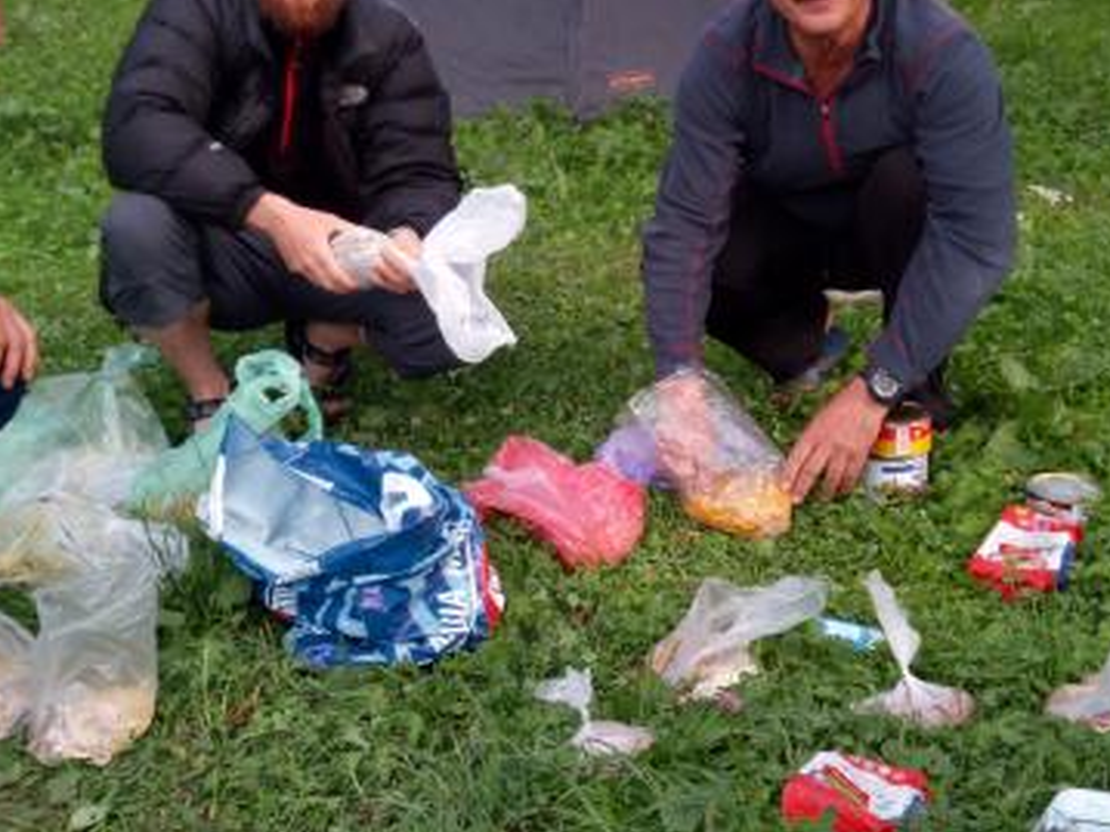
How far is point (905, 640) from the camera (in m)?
2.463
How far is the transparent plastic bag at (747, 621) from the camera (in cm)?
264.3
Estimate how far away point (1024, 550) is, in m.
2.912
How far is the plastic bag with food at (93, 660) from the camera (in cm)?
250.6
